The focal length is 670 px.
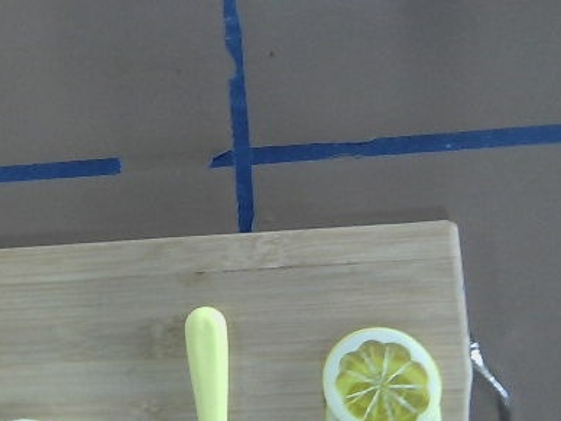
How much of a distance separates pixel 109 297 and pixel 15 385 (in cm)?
7.6

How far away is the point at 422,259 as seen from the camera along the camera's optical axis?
359 millimetres

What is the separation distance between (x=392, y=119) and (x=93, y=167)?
17.4 centimetres

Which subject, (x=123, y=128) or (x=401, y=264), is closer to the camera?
(x=401, y=264)

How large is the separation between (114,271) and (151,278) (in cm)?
2.1

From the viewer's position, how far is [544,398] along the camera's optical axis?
0.373m

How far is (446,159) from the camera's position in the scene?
0.370 metres

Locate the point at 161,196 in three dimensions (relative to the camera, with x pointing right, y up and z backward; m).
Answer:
(-0.069, 0.008, -0.384)

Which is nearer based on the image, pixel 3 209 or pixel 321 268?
pixel 321 268

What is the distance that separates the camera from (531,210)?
368 millimetres

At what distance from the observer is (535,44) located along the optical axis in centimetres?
36.3

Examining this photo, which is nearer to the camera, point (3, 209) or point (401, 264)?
point (401, 264)

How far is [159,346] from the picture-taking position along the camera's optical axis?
1.221ft

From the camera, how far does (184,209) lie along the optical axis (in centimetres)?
38.4

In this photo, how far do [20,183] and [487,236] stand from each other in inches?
10.59

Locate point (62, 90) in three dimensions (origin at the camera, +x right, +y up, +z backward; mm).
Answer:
(-129, 71, -385)

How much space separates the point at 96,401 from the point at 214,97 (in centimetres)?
18.4

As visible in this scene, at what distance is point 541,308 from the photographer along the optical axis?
0.370 meters

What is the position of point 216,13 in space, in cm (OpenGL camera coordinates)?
(-3.7, 11.3, -37.5)

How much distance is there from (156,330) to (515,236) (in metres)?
0.200

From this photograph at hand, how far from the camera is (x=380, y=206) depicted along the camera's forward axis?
37.4 cm
